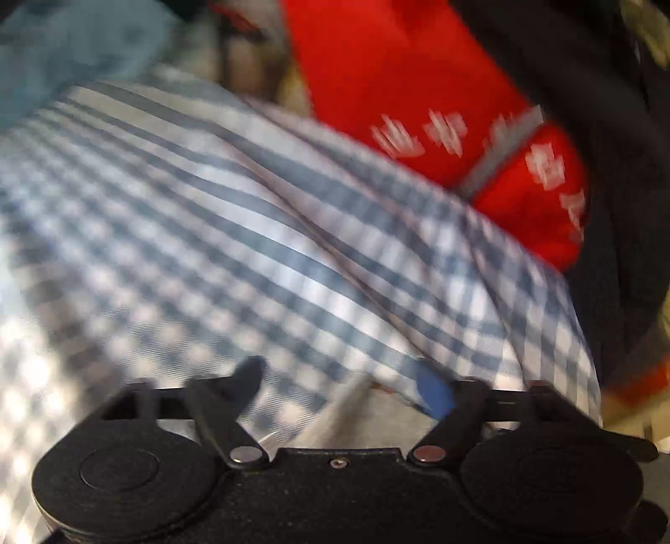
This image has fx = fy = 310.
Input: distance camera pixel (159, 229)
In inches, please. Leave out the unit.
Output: 9.4
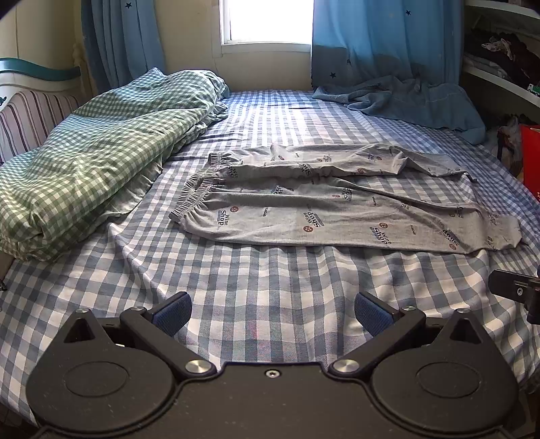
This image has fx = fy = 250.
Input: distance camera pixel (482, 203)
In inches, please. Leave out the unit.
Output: 20.1
